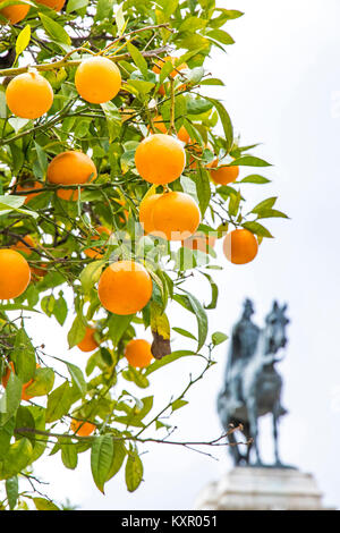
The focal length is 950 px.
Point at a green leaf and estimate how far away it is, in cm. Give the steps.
Pixel: (200, 319)
Endpoints: (189, 293), (203, 344)
Size in pixels = sqrt((203 - 189)^2 + (344 - 293)^2) = 53 px
Physical size ≈ 7.6 cm
Depth = focal length * physical size / size in pixels = 950 * 7.6 / 53 = 136.2 cm
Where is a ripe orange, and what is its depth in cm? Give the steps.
Pixel: (125, 287)
Endpoints: (104, 306), (144, 268)
Size in pixels = sqrt((144 - 104)^2 + (306 - 268)^2) = 55 px
Physical size ≈ 7.4 cm
Depth = focal length * physical size / size in pixels = 950 * 7.4 / 55 = 127.8 cm
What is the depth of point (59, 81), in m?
1.33
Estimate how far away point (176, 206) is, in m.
1.25
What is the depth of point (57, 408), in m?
1.40
